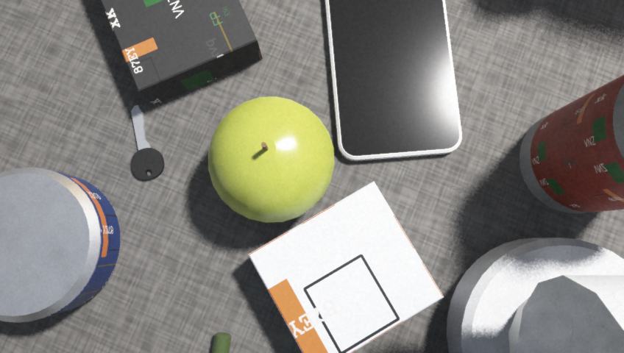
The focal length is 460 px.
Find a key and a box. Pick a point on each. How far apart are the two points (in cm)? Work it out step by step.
Key: at (145, 151), depth ≈ 28.7 cm
Box: at (345, 275), depth ≈ 25.0 cm
Offset across the image ≈ 14.2 cm
Depth offset = 28.7 - 25.0 = 3.7 cm
Total distance = √(offset across the image² + depth offset²) = √(14.2² + 3.7²) = 14.7 cm
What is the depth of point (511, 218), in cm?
28.3
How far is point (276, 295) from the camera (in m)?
0.249
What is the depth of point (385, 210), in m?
0.255
